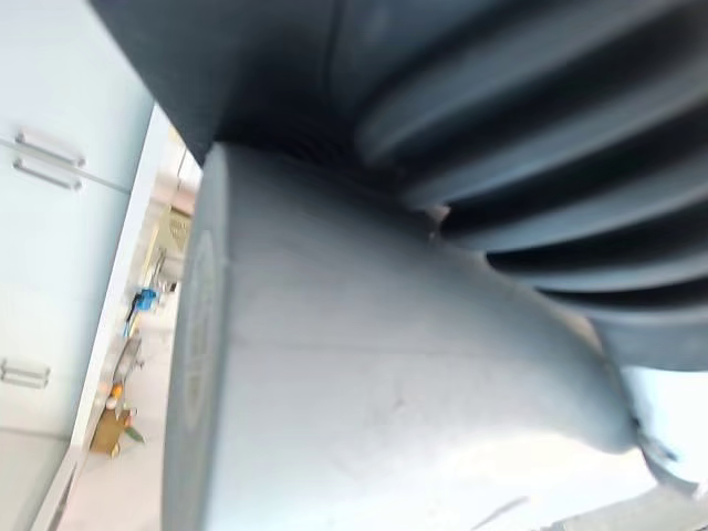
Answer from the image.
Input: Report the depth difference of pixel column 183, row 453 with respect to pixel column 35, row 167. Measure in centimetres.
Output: -60.6 cm
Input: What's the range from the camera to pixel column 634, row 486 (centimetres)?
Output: 9.1 cm
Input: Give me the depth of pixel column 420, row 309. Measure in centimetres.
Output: 6.9 cm
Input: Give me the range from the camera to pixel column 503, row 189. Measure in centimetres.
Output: 6.3 cm
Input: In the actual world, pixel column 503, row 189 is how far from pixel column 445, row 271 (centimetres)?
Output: 2.0 cm
